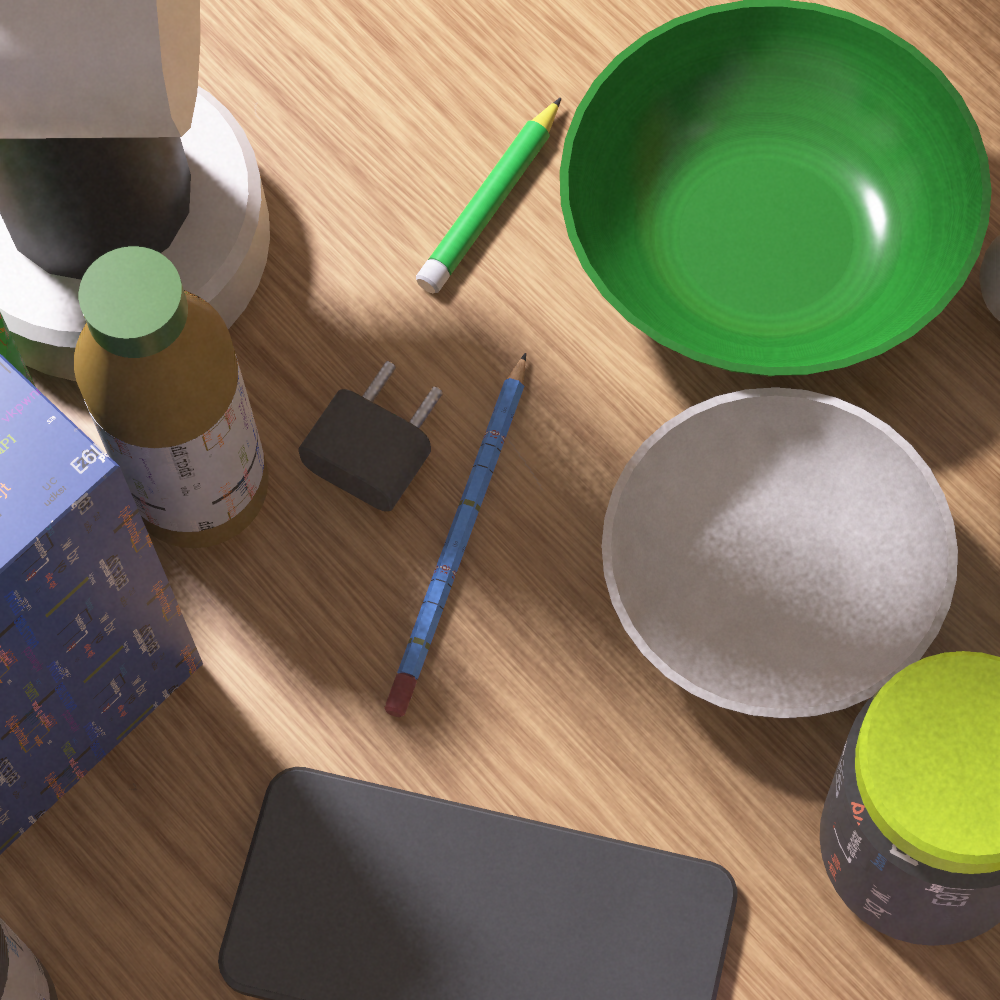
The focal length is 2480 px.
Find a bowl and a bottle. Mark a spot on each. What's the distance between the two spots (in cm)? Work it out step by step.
Bowl: pixel (775, 187), depth: about 88.2 cm
Bottle: pixel (169, 400), depth: about 74.2 cm
Difference in the image plane: about 21.3 cm
Depth difference = 88.2 - 74.2 = 14.0 cm
Total distance = sqrt(difference in the image plane^2 + depth difference^2) = sqrt(21.3^2 + 14.0^2) = 25.5 cm
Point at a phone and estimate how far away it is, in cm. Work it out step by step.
Position in the image: (462, 904)
Opposite edges: (242, 873), (718, 984)
Size in pixels = sqrt((718 - 242)^2 + (984 - 873)^2) = 489 px
Physical size: about 15.4 cm
Distance from the camera = focal length * physical size / size in pixels = 2480 * 15.4 / 489 = 78.1 cm
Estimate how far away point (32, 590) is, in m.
0.681
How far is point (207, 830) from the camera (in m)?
0.801
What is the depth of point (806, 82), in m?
0.881
